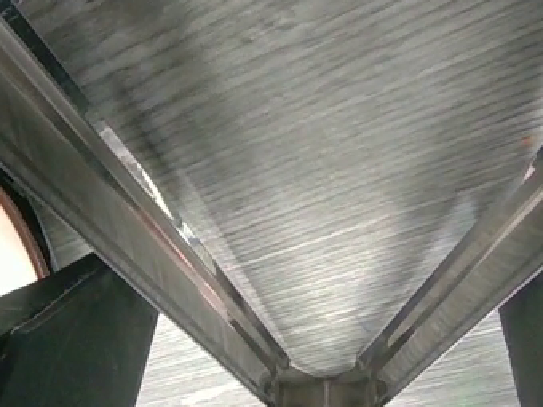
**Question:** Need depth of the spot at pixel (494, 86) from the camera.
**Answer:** 10.5 centimetres

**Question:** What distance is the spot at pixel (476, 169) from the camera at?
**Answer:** 12.4 centimetres

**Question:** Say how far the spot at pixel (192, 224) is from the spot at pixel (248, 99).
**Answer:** 4.4 centimetres

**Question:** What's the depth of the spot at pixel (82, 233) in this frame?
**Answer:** 10.6 centimetres

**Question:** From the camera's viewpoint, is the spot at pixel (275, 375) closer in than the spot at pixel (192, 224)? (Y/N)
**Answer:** N

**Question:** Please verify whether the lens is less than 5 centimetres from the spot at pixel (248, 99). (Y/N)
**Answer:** N

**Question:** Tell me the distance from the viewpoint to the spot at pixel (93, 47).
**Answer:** 10.5 centimetres

